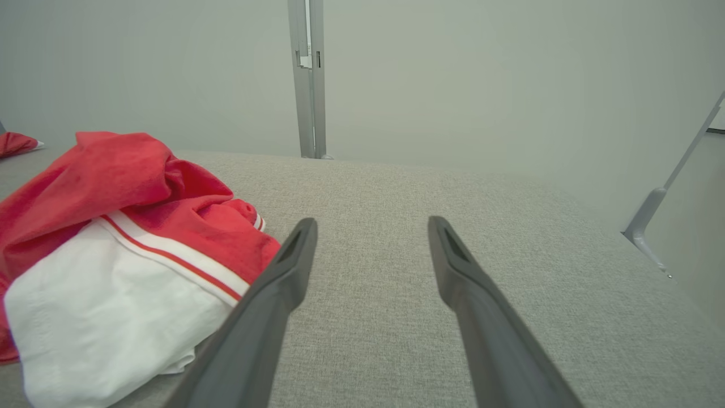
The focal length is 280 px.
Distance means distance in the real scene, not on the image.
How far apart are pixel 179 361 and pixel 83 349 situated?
2.11 inches

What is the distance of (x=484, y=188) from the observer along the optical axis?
0.41 meters

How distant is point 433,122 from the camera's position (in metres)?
0.72

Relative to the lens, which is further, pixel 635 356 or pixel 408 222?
pixel 408 222

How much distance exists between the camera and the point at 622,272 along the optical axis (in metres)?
0.28

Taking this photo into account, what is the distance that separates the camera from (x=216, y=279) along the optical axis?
0.18 m

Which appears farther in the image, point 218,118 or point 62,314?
point 218,118

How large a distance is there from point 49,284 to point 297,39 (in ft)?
2.12

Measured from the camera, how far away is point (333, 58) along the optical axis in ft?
2.18

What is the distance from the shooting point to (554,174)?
758 mm

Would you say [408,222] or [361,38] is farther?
[361,38]

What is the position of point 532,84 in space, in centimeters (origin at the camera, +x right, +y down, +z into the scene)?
(40.2, -28.0, 64.8)

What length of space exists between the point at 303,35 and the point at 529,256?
2.098ft

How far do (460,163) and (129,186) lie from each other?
72.9 cm

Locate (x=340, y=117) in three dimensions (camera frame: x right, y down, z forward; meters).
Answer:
(-0.057, -0.227, 0.737)

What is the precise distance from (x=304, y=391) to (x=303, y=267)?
132 mm

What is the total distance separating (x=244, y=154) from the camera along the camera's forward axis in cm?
47.8

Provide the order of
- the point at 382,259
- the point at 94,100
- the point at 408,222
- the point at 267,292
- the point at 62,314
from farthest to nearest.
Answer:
the point at 94,100, the point at 408,222, the point at 382,259, the point at 62,314, the point at 267,292

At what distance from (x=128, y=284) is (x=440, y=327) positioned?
22.1 cm

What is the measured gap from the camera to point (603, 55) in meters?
0.60

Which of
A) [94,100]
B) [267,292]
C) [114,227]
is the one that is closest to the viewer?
[267,292]

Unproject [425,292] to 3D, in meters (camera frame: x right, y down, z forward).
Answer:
(0.054, 0.075, 0.238)

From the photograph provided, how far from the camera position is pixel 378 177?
1.363 ft
